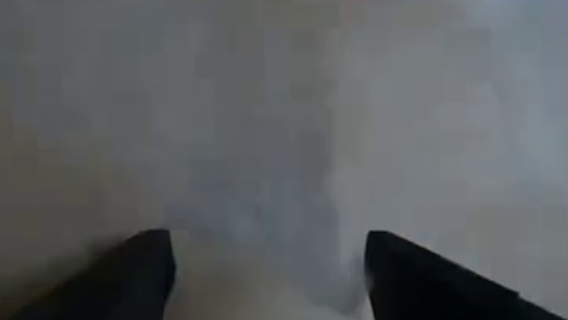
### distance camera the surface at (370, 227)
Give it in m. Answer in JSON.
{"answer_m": 0.15}

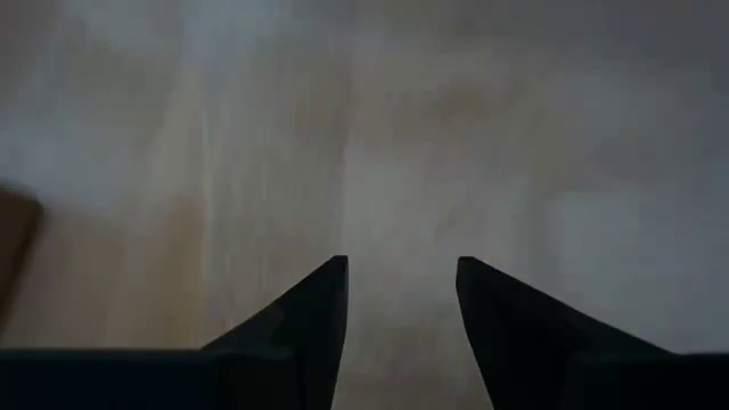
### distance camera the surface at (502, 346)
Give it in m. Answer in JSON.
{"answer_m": 0.08}

